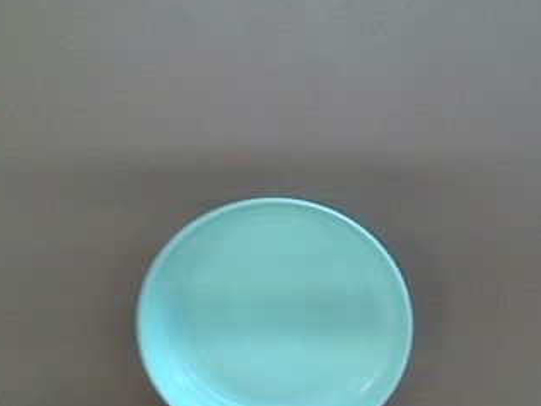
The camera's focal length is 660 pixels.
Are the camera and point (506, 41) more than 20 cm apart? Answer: yep
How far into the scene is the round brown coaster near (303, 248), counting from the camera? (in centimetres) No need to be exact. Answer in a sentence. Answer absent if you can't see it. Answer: absent
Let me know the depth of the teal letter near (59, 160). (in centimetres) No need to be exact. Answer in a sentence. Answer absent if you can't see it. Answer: absent
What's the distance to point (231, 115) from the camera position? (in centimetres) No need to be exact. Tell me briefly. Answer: About 47 cm from the camera.
